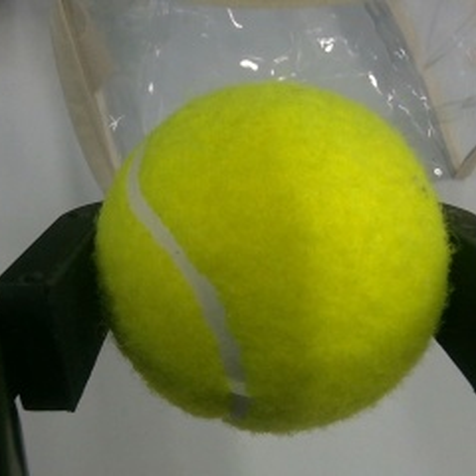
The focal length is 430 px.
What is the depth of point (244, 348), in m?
0.068
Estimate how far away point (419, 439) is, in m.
0.276
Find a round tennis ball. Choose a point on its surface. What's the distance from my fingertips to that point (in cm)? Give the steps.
Where the fingertips would meet: at (265, 262), depth ≈ 11.2 cm
Round tennis ball: at (270, 246), depth ≈ 6.7 cm
Forward = object depth − fingertip depth = 6.7 − 11.2 = -4.5 cm
Right of the fingertips ≈ -0.3 cm
Down from the fingertips ≈ -0.5 cm
Distance = √(forward² + right² + down²) = √((-4.5)² + (-0.3)² + (-0.5)²) = 4.5 cm
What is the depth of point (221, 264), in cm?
6.8
